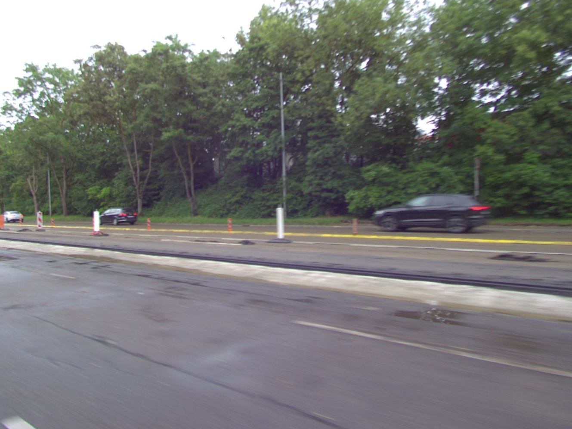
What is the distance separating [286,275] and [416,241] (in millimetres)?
8032

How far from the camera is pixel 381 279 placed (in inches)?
347

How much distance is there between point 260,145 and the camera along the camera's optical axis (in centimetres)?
2964

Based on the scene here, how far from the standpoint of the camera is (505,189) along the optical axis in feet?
73.1

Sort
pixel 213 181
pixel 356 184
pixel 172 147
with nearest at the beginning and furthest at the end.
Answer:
pixel 356 184 < pixel 172 147 < pixel 213 181

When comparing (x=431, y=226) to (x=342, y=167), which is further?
(x=342, y=167)

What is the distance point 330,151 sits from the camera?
1020 inches

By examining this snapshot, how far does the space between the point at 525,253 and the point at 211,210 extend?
2557 cm

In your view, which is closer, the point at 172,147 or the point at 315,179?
the point at 315,179

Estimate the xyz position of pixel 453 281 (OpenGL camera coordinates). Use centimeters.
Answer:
(303, -119, -824)

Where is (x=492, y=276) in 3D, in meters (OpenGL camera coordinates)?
(3.77, -1.11, -8.40)

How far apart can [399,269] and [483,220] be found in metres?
10.5

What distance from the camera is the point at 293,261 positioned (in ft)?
36.5

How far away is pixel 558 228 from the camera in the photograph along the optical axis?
20289 mm

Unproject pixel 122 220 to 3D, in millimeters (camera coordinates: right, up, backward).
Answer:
(-13499, -471, -34176)

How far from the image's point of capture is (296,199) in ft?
95.4

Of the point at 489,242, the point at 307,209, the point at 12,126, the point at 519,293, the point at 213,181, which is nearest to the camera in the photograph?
the point at 519,293

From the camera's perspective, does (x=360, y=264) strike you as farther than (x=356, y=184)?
No

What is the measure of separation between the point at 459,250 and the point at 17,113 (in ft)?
150

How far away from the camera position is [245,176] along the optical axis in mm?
37740

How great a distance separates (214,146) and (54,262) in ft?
107

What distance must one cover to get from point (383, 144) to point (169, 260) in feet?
62.5

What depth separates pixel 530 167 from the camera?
2137 centimetres
